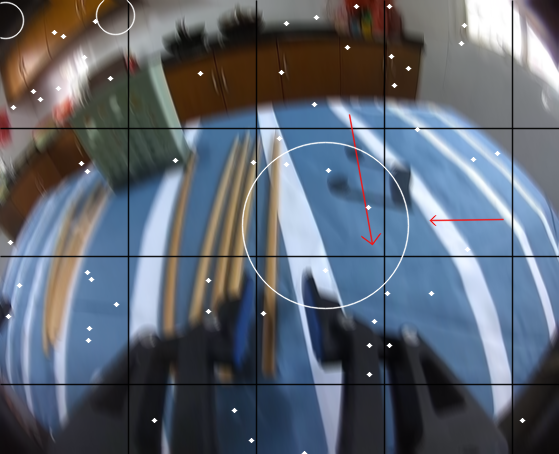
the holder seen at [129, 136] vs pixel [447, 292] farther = the holder seen at [129, 136]
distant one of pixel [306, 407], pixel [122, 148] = pixel [122, 148]
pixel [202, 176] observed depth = 9.1 inches
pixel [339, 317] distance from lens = 3.1 inches
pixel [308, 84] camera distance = 45.9 inches
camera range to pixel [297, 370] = 4.1 inches
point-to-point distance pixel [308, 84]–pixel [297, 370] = 58.3 inches
